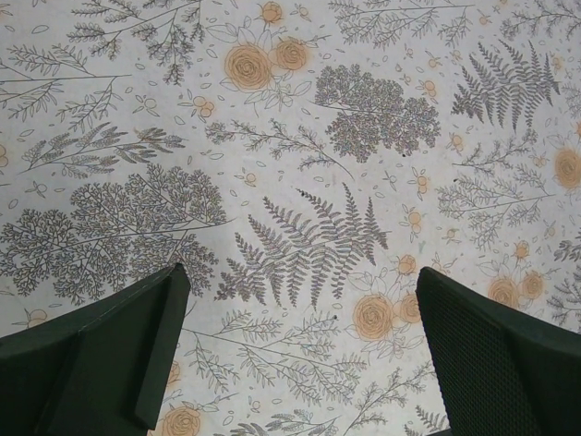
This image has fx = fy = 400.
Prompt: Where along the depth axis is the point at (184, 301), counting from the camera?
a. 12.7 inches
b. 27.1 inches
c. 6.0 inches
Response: c.

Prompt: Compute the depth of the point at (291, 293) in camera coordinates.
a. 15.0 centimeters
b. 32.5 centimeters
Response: b.

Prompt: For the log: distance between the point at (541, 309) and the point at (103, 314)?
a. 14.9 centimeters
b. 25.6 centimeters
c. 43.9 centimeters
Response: c.

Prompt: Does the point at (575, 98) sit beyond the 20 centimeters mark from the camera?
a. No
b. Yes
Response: b.

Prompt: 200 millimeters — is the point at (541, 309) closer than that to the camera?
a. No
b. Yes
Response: a.

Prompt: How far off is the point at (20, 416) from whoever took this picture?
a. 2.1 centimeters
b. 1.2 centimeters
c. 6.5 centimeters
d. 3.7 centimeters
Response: c.

